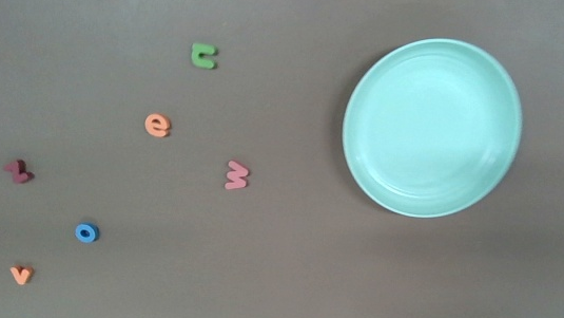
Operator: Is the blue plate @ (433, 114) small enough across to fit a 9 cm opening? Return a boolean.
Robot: false
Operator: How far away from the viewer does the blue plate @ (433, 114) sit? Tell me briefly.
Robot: The blue plate @ (433, 114) is at a depth of 0.466 m.
